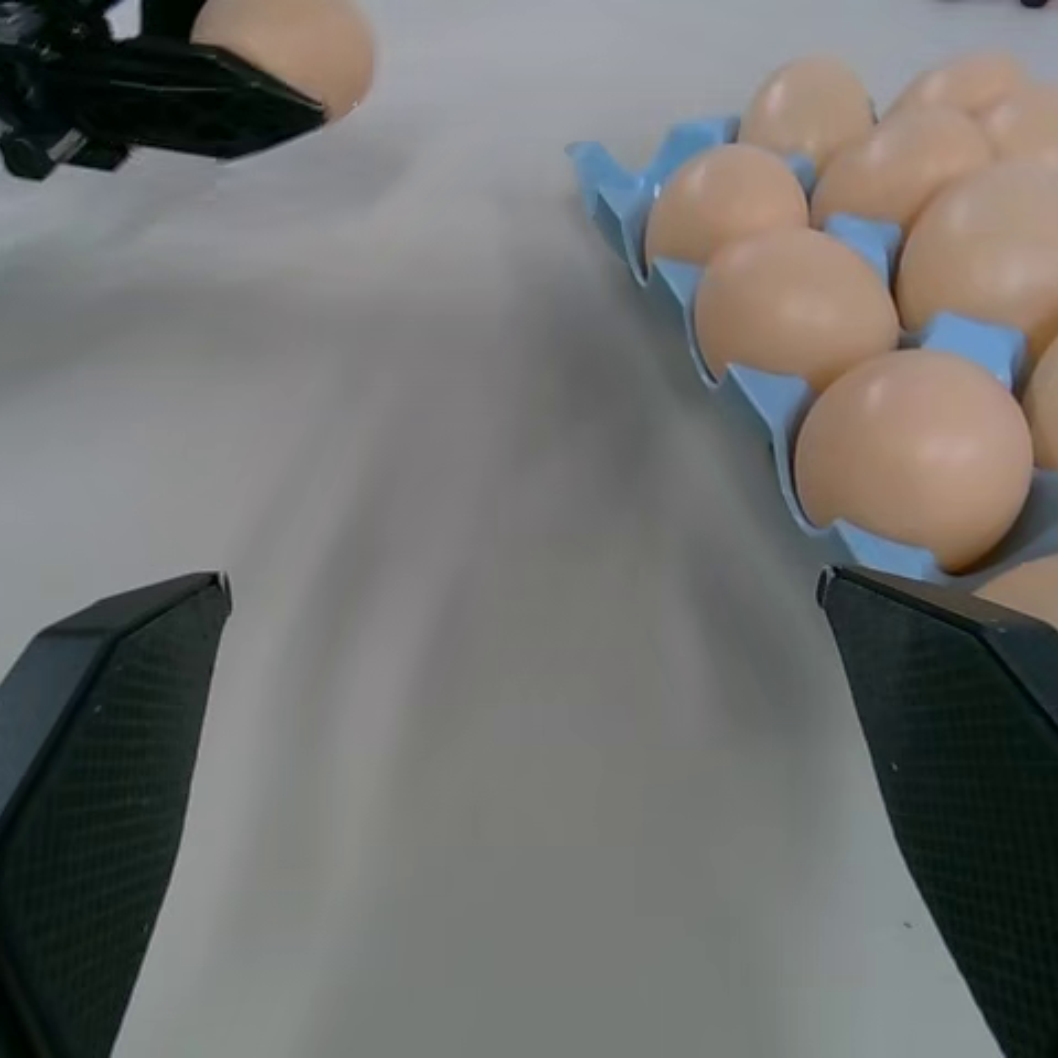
**Question:** Let's figure out how wide the egg at (x=918, y=441) is. [inches] Leave out the unit.
**Answer:** 1.6

**Question:** Can you tell how far the egg at (x=918, y=441) is from the camera in inches? Leave out the unit.
**Answer:** 6.0

